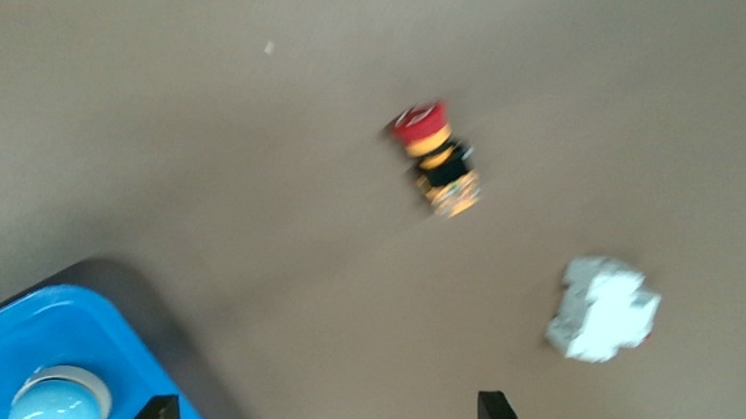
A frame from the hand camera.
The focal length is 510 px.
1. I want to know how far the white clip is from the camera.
Approx. 0.408 m
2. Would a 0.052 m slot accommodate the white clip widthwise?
No
